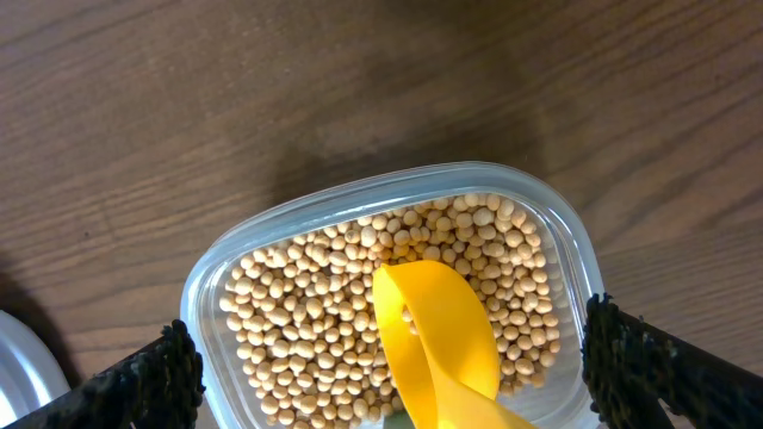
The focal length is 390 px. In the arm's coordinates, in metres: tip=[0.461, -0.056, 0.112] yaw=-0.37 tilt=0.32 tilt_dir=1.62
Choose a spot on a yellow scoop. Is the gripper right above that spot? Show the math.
Yellow scoop: pixel (451, 333)
Spot straight below the gripper: (397, 284)
Gap right in the image ≈ 0.020 m
Gap up in the image ≈ -0.011 m
Image right, in the arm's axes = (cos(yaw), sin(yaw)) = (cos(-0.37), sin(-0.37)) = (0.932, -0.362)
Image up, in the arm's axes = (-sin(yaw), cos(yaw)) = (0.362, 0.932)
Move = gap right × image right + gap up × image up = 0.020 × (0.932, -0.362) + (-0.011) × (0.362, 0.932) = (0.015, -0.017) m
Goal = tip + move = (0.461, -0.056) + (0.015, -0.017) = (0.476, -0.073) m
Length of the move = √(0.015² + (-0.017)²) = 0.023 m
Lined up (within 0.02 m)? 0.023 ≥ 0.02, so no
